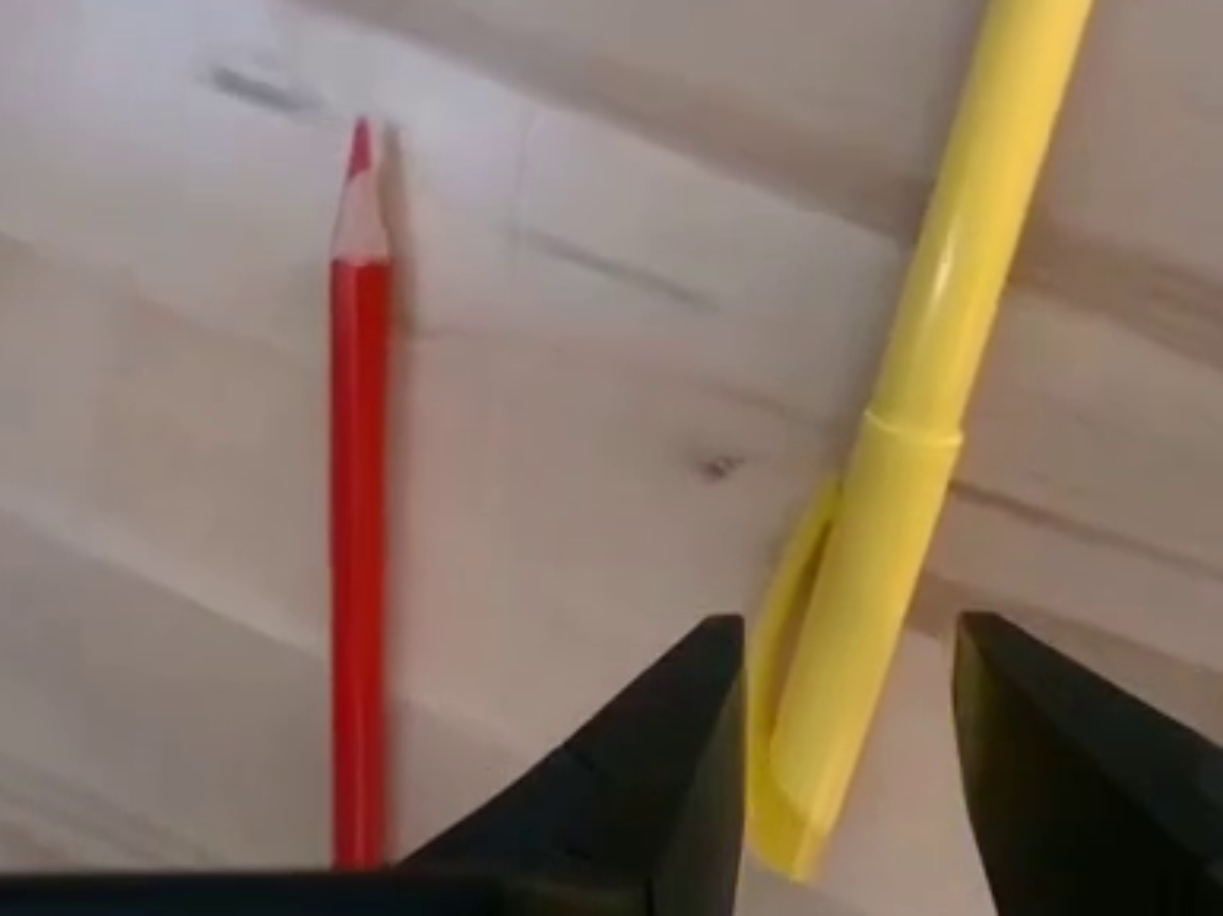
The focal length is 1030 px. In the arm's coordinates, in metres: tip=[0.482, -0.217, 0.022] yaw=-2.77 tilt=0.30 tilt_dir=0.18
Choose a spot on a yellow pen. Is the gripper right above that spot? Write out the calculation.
Yellow pen: at (910, 451)
Going straight down, the gripper lands at: (885, 599)
Offset right in the image ~ 0.002 m
Offset up in the image ~ 0.019 m
Image right, in the arm's axes = (cos(yaw), sin(yaw)) = (cos(-2.77), sin(-2.77)) = (-0.932, -0.363)
Image up, in the arm's axes = (-sin(yaw), cos(yaw)) = (0.363, -0.932)
Move = offset right * image right + offset up * image up = 0.002 * (-0.932, -0.363) + 0.019 * (0.363, -0.932) = (0.005, -0.018) m
Goal = tip + move = (0.482, -0.217) + (0.005, -0.018) = (0.487, -0.235) m
Distance to move = sqrt(0.005**2 + (-0.018)**2) = 0.019 m
Lined up (within 0.02 m)? 0.019 < 0.02, so yes
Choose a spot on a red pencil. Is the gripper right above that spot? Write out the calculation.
Red pencil: at (359, 511)
Going straight down, the gripper lands at: (885, 599)
Offset right in the image ~ -0.071 m
Offset up in the image ~ 0.005 m
Image right, in the arm's axes = (cos(yaw), sin(yaw)) = (cos(-2.77), sin(-2.77)) = (-0.932, -0.363)
Image up, in the arm's axes = (-sin(yaw), cos(yaw)) = (0.363, -0.932)
Move = offset right * image right + offset up * image up = -0.071 * (-0.932, -0.363) + 0.005 * (0.363, -0.932) = (0.068, 0.021) m
Goal = tip + move = (0.482, -0.217) + (0.068, 0.021) = (0.550, -0.196) m
Distance to move = sqrt(0.068**2 + 0.021**2) = 0.071 m
Lined up (within 0.02 m)? 0.071 >= 0.02, so no
